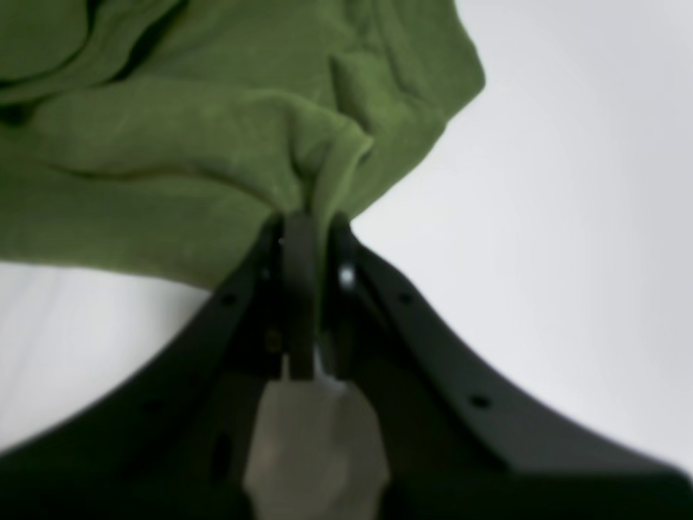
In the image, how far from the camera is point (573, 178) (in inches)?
7.98

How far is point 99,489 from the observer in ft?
0.123

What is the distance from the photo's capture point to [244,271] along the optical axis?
0.091 meters

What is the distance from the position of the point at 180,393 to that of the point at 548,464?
0.050m

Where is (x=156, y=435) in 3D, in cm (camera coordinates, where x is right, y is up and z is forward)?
(-2.5, -2.3, 5.0)

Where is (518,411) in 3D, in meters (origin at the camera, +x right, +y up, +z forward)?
(0.024, -0.021, 0.058)

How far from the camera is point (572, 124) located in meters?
0.204

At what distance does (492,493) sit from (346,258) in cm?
6.2

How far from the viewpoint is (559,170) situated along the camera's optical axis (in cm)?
20.3

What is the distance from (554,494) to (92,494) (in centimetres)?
4.6

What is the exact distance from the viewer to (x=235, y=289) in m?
0.085

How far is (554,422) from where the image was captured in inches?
2.23

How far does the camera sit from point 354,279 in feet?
0.303

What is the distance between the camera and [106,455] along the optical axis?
46 mm

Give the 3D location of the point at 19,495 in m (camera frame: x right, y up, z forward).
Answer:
(-0.033, -0.024, 0.037)
